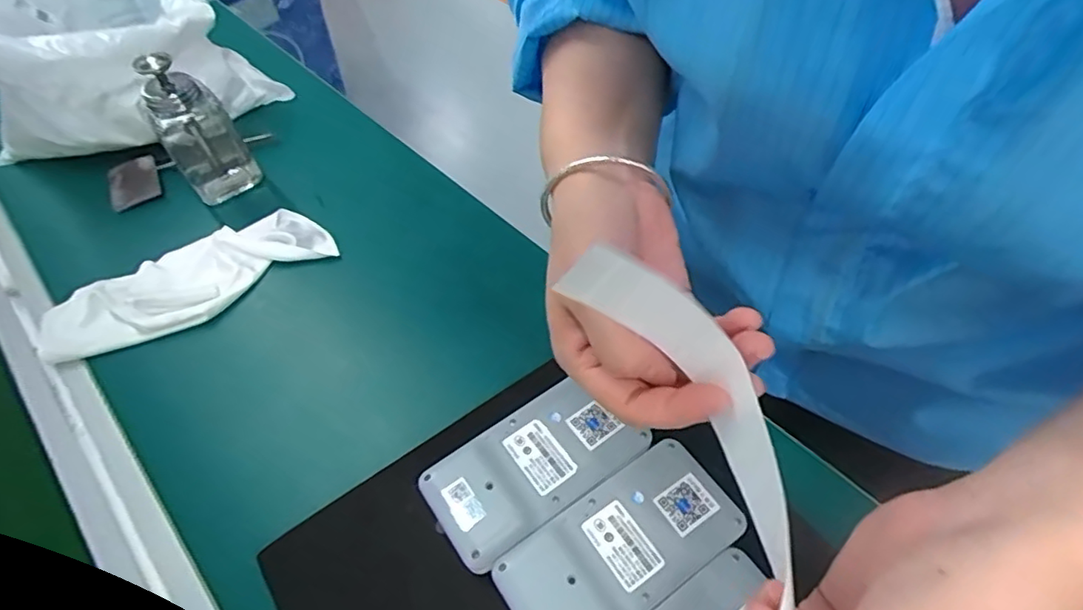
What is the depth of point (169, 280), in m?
0.429
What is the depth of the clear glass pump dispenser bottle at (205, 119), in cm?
47.9
